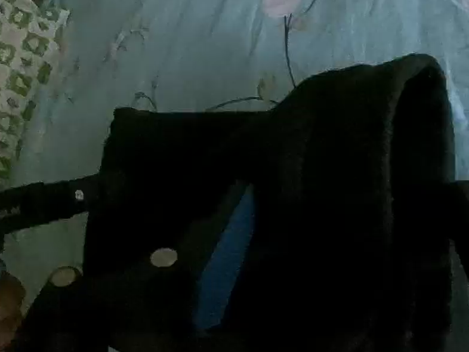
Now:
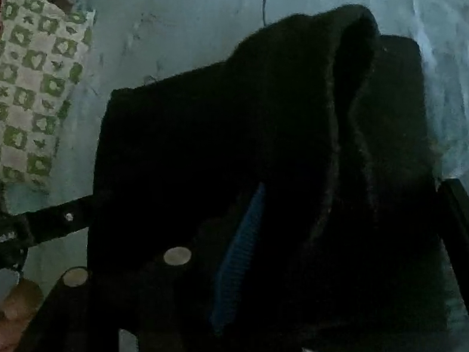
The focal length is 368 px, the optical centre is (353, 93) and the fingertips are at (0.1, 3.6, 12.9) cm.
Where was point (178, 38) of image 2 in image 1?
[177, 58]
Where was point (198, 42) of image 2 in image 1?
[203, 67]
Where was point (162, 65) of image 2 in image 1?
[157, 84]
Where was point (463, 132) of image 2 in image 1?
out of view
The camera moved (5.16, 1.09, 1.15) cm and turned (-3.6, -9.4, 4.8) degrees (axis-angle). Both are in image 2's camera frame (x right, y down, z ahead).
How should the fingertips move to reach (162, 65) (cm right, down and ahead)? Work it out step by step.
Match in image 1: (157, 84)
Lens distortion: large, but it mostly cancels out here
Without the rotation = (157, 84) rotated by (3.6, 9.4, -4.8) degrees = (228, 75)
Parallax in x = 228 − 162 = 66 px
Pixels from centre = 228 − 353 = -125 px
Depth = (focal length × move right − pixels from centre × move ahead) / parallax = (368 × 5.16 − (-125) × 1.15) / 66 = (1898.88 − (-143.75)) / 66 = 2042.63 / 66 = 30.9 cm
Right of the camera ≈ -17.8 cm
Down from the camera ≈ -2.6 cm
Offset = (right, down, depth) − fingertips = (-17.8, -2.6, 30.9) − (0.1, 3.6, 12.9) = (-17.9, -6.2, 18.0) cm
Between the fingers? no
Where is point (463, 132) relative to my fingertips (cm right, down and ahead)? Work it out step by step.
Match in image 1: out of view, so can't triangulate
Depth by eye ≈ 13.8 cm
Right of the camera ≈ 4.3 cm
Down from the camera ≈ 1.5 cm
Offset = (right, down, depth) − fingertips = (4.3, 1.5, 13.8) − (0.1, 3.6, 12.9) = (4.2, -2.1, 0.9) cm
Between the fingers? no
